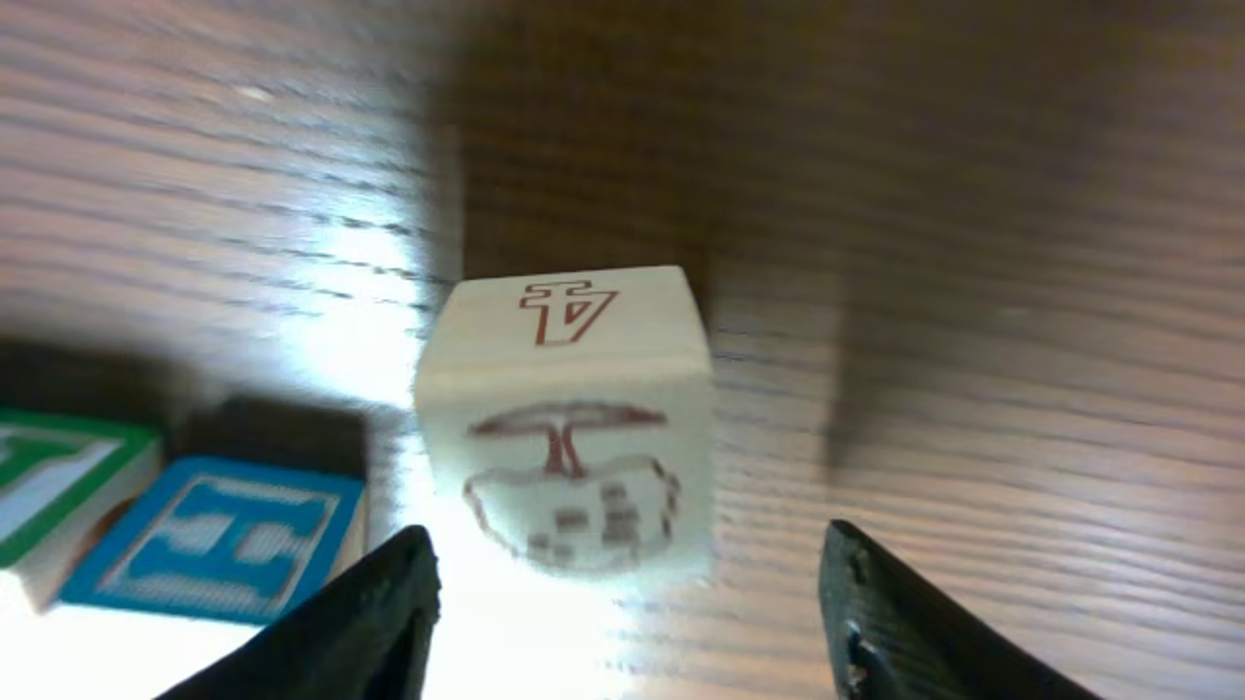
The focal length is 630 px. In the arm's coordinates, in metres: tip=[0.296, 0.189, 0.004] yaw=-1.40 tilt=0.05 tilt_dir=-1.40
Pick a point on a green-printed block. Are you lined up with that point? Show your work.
Green-printed block: pixel (80, 465)
Where the gripper would land: (611, 505)
Error right in the image: about -0.077 m
Error up in the image: about 0.017 m
Image right, in the arm's axes = (cos(yaw), sin(yaw)) = (cos(-1.40), sin(-1.40)) = (0.170, -0.985)
Image up, in the arm's axes = (-sin(yaw), cos(yaw)) = (0.985, 0.170)
Move = error right * image right + error up * image up = -0.077 * (0.170, -0.985) + 0.017 * (0.985, 0.170) = (0.004, 0.079) m
New position = tip + move = (0.296, 0.189) + (0.004, 0.079) = (0.300, 0.268) m
Distance to move = sqrt(0.004^2 + 0.079^2) = 0.079 m
Lined up (within 0.02 m)? 0.079 >= 0.02, so no
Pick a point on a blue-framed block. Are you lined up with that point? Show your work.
Blue-framed block: pixel (226, 543)
Where the gripper would land: (611, 505)
Error right in the image: about -0.055 m
Error up in the image: about 0.009 m (measured in the arm's xy plane; from this camera angle, the point appears below the landing spot)
Image right, in the arm's axes = (cos(yaw), sin(yaw)) = (cos(-1.40), sin(-1.40)) = (0.170, -0.985)
Image up, in the arm's axes = (-sin(yaw), cos(yaw)) = (0.985, 0.170)
Move = error right * image right + error up * image up = -0.055 * (0.170, -0.985) + 0.009 * (0.985, 0.170) = (0.000, 0.056) m
New position = tip + move = (0.296, 0.189) + (0.000, 0.056) = (0.296, 0.245) m
Distance to move = sqrt(0.000^2 + 0.056^2) = 0.056 m
Lined up (within 0.02 m)? 0.056 >= 0.02, so no
